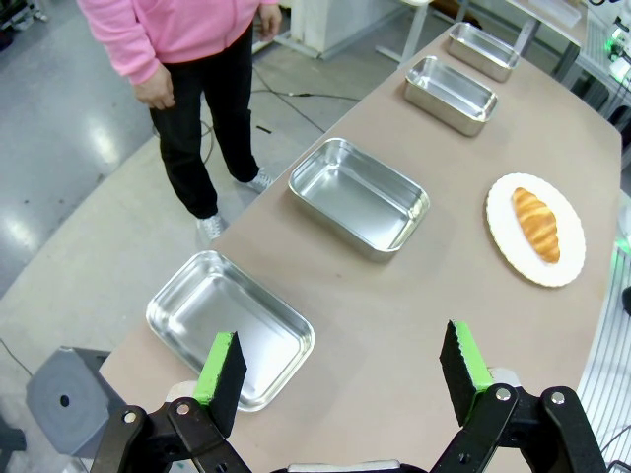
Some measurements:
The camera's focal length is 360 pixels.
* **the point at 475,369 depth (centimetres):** 10.5
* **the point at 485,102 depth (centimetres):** 65.6
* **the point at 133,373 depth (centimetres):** 40.3
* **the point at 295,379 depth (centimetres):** 42.6
